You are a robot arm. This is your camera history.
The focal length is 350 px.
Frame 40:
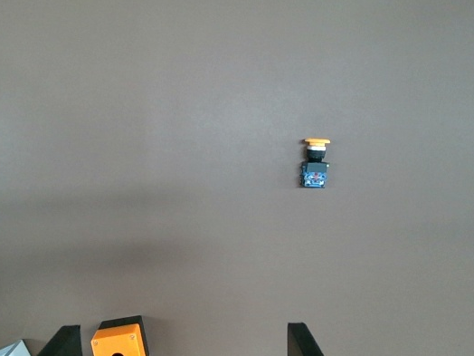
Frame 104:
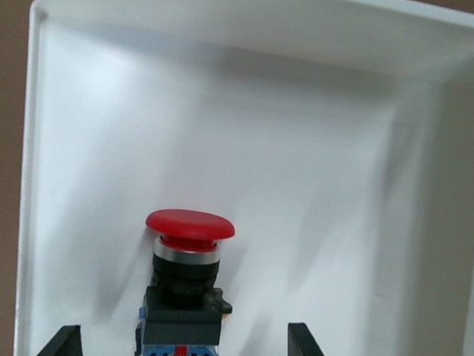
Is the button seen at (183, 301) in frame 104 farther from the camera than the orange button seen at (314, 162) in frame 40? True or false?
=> False
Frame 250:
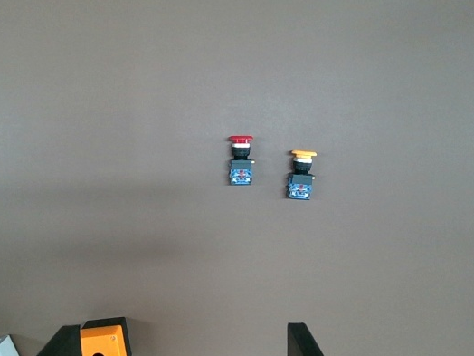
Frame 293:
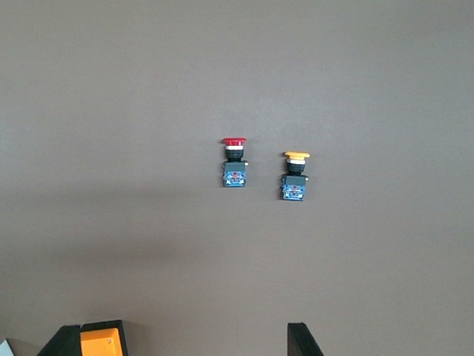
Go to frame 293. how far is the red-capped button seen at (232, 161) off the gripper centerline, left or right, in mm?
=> Right by 56 millimeters
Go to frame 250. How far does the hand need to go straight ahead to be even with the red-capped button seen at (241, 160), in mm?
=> 401 millimeters
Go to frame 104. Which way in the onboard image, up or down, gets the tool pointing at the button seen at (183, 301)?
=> Up
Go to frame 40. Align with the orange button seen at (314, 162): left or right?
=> Right
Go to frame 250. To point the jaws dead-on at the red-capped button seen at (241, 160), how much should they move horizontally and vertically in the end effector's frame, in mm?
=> Right by 69 millimeters / up by 80 millimeters
